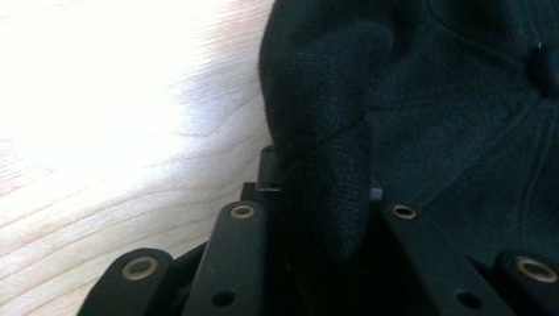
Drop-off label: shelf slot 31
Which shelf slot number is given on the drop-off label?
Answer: Slot 31
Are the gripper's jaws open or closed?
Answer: Closed on dark fabric
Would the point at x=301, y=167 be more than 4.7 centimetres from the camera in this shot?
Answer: yes
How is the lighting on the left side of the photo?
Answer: Very bright, with washed-out glare
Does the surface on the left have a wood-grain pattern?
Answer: Yes, it has a wood-grain pattern.
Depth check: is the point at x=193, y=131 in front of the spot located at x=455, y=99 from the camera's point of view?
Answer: yes
